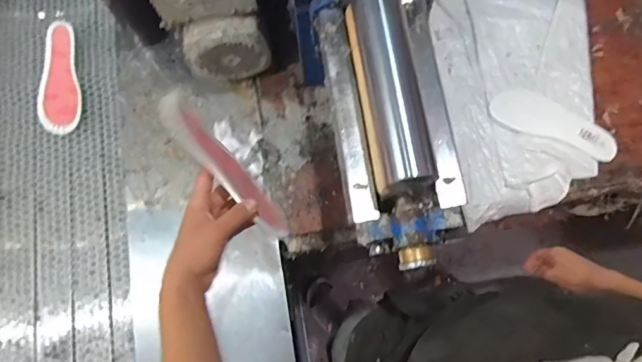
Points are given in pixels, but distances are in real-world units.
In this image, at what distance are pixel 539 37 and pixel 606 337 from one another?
674 mm

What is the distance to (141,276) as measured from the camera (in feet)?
2.430

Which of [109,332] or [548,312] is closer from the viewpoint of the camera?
[548,312]

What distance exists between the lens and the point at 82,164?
0.803m

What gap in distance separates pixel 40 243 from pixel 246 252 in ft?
1.221

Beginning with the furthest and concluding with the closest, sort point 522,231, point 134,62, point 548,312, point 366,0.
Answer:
point 522,231 → point 134,62 → point 366,0 → point 548,312

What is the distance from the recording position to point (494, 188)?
2.403ft

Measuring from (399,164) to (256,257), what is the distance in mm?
387

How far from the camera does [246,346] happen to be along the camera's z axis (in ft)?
2.345

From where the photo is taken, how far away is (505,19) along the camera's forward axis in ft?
2.674

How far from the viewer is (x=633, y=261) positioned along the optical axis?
149.9 centimetres

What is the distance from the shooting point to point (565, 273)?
2.000 ft

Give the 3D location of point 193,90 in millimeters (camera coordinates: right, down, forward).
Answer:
(-239, -170, 827)

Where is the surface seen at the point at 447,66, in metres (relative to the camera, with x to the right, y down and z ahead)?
(0.224, -0.204, 0.784)

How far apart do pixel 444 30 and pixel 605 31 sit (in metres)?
0.295

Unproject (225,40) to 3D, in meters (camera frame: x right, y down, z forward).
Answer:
(-0.144, -0.212, 0.664)

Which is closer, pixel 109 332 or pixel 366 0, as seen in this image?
pixel 366 0

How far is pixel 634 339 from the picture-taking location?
10.40 inches

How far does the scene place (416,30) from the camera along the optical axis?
533 mm

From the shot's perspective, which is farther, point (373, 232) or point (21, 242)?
point (21, 242)

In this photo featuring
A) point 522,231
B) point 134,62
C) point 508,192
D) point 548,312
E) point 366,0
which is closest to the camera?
point 548,312

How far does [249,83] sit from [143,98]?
0.194 meters

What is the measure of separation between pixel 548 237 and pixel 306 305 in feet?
2.580
